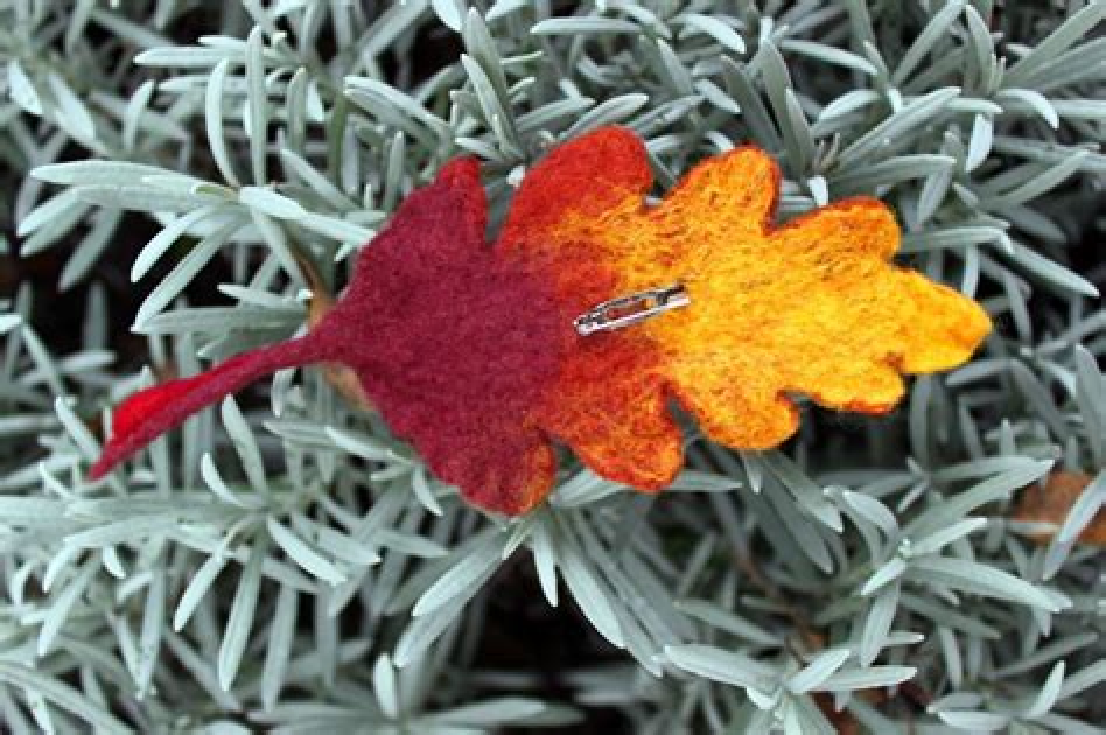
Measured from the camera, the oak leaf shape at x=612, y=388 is 351mm away.
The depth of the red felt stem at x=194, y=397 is 349mm.
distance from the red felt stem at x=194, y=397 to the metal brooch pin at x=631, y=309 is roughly 73mm
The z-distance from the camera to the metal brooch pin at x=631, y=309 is 356mm.
